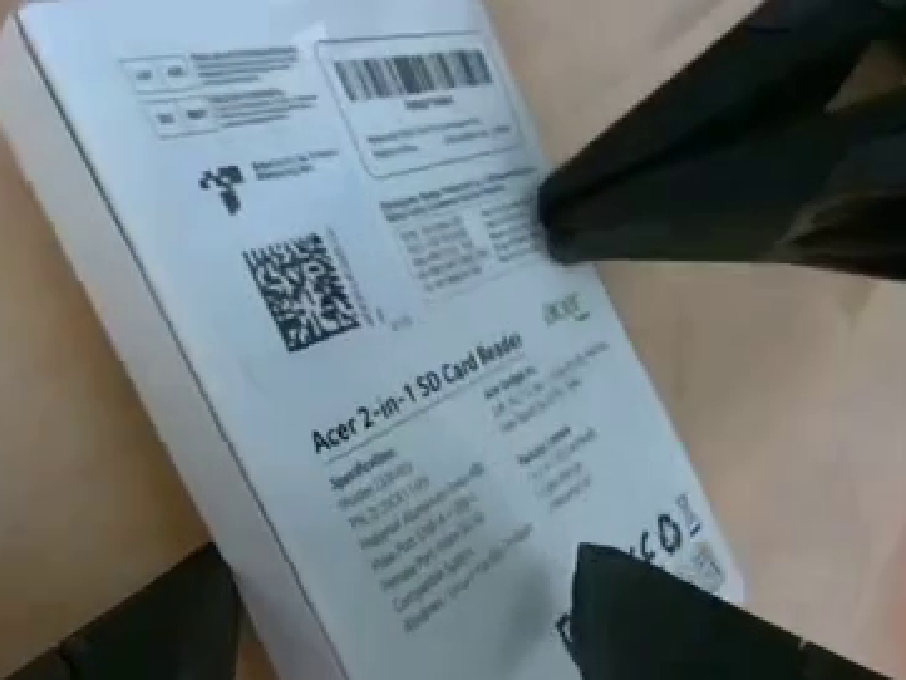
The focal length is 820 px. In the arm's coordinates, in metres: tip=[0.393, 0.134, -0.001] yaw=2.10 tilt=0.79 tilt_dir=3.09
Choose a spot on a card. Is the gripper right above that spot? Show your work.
Card: at (400, 405)
Going straight down, the gripper lands at: (423, 585)
Error right in the picture ≈ -0.006 m
Error up in the picture ≈ 0.023 m
Picture right, in the arm's axes = (cos(yaw), sin(yaw)) = (cos(2.10), sin(2.10)) = (-0.505, 0.863)
Picture up, in the arm's axes = (-sin(yaw), cos(yaw)) = (-0.863, -0.505)
Move = error right · picture right + error up · picture up = -0.006 · (-0.505, 0.863) + 0.023 · (-0.863, -0.505) = (-0.017, -0.017) m
New position = tip + move = (0.393, 0.134) + (-0.017, -0.017) = (0.376, 0.117) m
Length of the move = √((-0.017)² + (-0.017)²) = 0.024 m
Lined up (within 0.02 m)? 0.024 ≥ 0.02, so no
